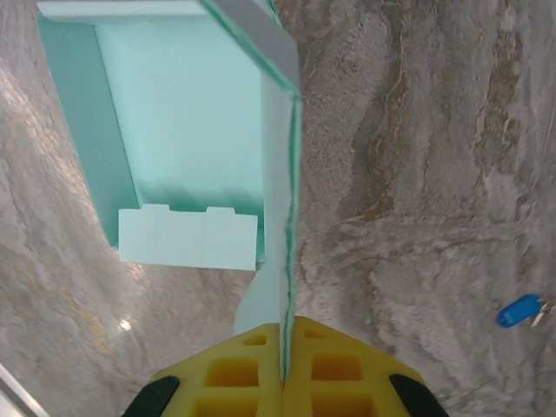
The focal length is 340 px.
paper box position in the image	(187, 114)
